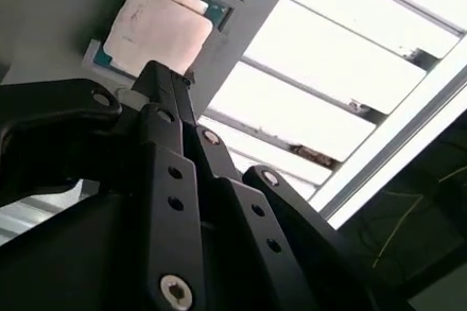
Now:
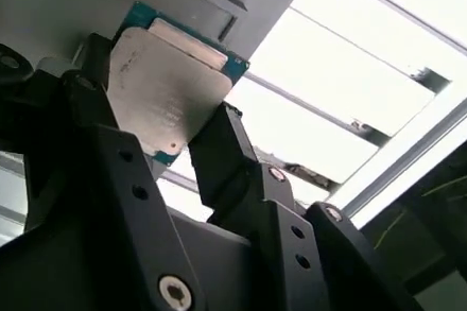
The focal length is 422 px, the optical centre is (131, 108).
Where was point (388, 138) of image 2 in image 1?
[385, 116]
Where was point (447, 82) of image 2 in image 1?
[437, 60]
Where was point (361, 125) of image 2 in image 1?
[359, 105]
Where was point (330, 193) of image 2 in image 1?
[333, 172]
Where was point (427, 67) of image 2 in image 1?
[418, 47]
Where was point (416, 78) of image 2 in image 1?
[408, 58]
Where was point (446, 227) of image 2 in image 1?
[464, 212]
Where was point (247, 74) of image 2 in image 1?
[244, 58]
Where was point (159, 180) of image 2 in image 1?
hidden
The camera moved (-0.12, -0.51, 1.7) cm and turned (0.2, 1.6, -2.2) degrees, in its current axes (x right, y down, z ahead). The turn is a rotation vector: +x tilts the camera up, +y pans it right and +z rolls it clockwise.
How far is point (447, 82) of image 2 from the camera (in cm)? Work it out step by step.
Match in image 1: (437, 60)
Lens distortion: too large to triangulate
Estimated depth ≈ 21.0 cm
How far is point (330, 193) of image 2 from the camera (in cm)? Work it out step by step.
Match in image 1: (333, 172)
Lens distortion: small
Without the rotation = (333, 172) rotated by (-0.2, -1.6, 2.2) degrees = (316, 180)
Parallax in x = 316 − 330 = -14 px
Pixels from centre = 316 − 131 = 185 px
Depth = (focal length × move right − pixels from centre × move ahead) ÷ parallax = (422 × (-0.12) − 185 × 1.7) ÷ (-14) = (-50.64 − 314.5) ÷ (-14) = -365.14 ÷ (-14) = 26.1 cm
